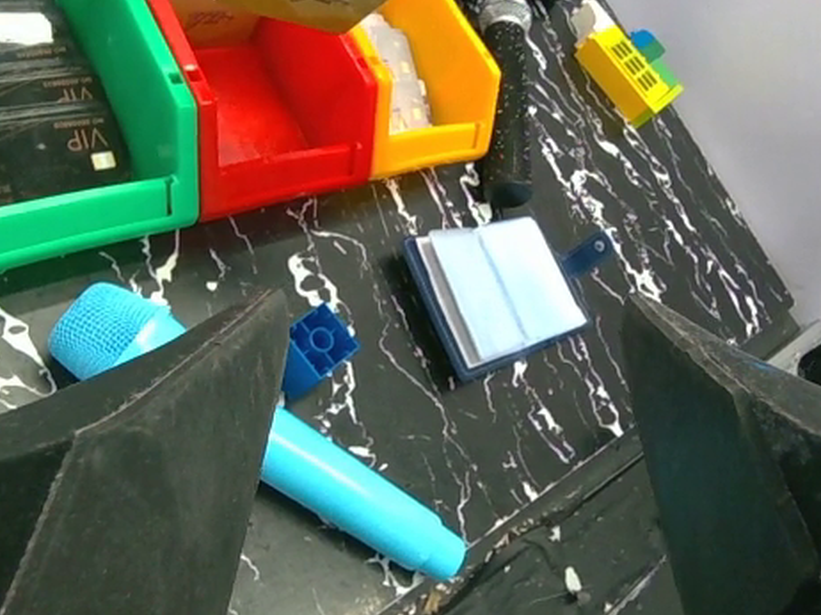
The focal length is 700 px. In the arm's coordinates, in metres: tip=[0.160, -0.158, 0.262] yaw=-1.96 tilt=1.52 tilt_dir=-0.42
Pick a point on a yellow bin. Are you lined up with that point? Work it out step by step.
Yellow bin: pixel (457, 68)
Going straight down, the gripper lands at: (136, 529)
Error right in the picture ≈ 0.128 m
Error up in the picture ≈ 0.334 m
Picture right, in the arm's axes = (cos(yaw), sin(yaw)) = (cos(-1.96), sin(-1.96)) = (-0.379, -0.925)
Picture up, in the arm's axes = (-sin(yaw), cos(yaw)) = (0.925, -0.379)
Move = error right * picture right + error up * picture up = 0.128 * (-0.379, -0.925) + 0.334 * (0.925, -0.379) = (0.260, -0.245) m
Target = tip + move = (0.160, -0.158) + (0.260, -0.245) = (0.420, -0.403) m
Length of the move = sqrt(0.260^2 + (-0.245)^2) = 0.357 m
Lined up (within 0.02 m)? 0.357 >= 0.02, so no
